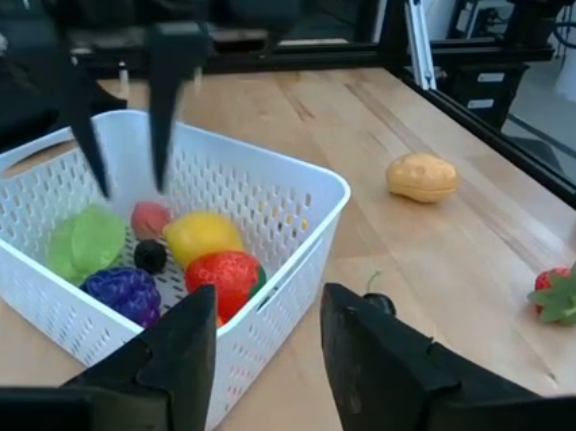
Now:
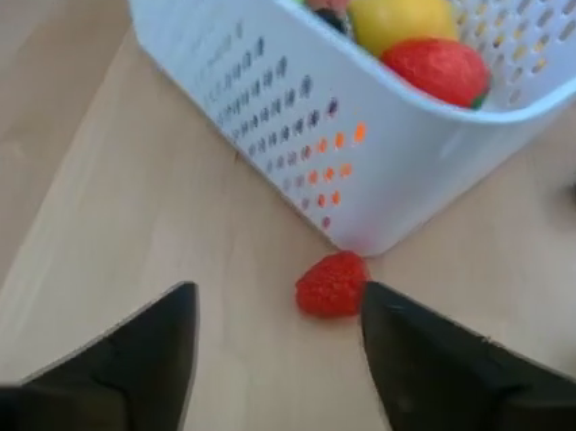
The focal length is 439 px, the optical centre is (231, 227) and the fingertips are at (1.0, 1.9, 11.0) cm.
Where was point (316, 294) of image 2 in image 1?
out of view
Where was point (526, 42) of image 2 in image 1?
[290, 211]
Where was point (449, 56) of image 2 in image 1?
[226, 265]
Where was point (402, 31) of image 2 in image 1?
[199, 248]
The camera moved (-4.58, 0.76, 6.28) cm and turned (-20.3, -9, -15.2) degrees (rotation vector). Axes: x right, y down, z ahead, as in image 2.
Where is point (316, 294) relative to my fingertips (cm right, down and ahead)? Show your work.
Same point in image 1: out of view, so can't triangulate
Depth ≈ 15.3 cm
Right of the camera = (x - centre x) · depth / focal length = (316 - 231) · 15.3 / 439 = 3.0 cm
Down from the camera = (y - centre y) · depth / focal length = (294 - 227) · 15.3 / 439 = 2.3 cm
From the fingertips = (right, down, depth) - fingertips = (3.0, 2.3, 15.3) - (1.0, 1.9, 11.0) = (2.0, 0.4, 4.3) cm
Between the fingers? no
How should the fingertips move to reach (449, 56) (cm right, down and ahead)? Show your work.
Same point in image 1: (226, 265)
Lens distortion: small
With the camera's turn undone = (226, 265) rotated by (20.3, 9, 15.2) degrees = (307, 114)
Parallax in x = 307 - 449 = -142 px
Pixels from centre = 307 - 231 = 76 px
Depth = (focal length · move right - pixels from centre · move ahead) / parallax = (439 · (-4.58) - 76 · 6.28) / (-142) = (-2010.62 - 477.28) / (-142) = -2487.9 / (-142) = 17.5 cm
Right of the camera = (x - centre x) · depth / focal length = (449 - 231) · 17.5 / 439 = 8.7 cm
Down from the camera = (y - centre y) · depth / focal length = (56 - 227) · 17.5 / 439 = -6.8 cm
From the fingertips = (right, down, depth) - fingertips = (8.7, -6.8, 17.5) - (1.0, 1.9, 11.0) = (7.7, -8.7, 6.5) cm
Between the fingers? no
